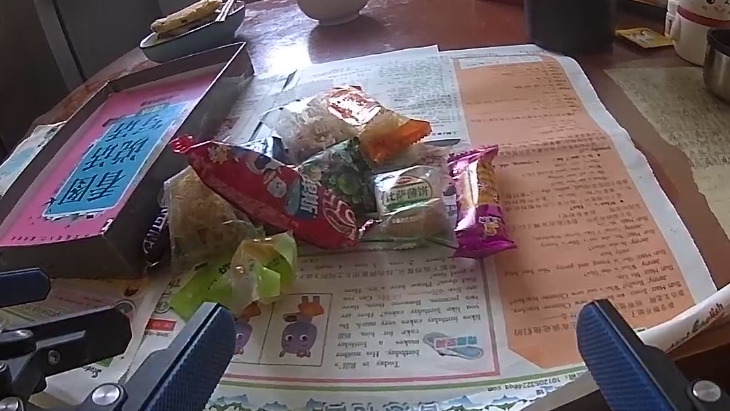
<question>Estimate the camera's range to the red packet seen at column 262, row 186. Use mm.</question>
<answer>197 mm</answer>
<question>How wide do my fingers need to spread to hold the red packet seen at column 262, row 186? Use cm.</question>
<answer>3.2 cm</answer>
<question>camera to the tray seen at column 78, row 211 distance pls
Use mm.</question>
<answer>268 mm</answer>
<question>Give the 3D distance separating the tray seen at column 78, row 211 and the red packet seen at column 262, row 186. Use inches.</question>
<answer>8.7 in</answer>
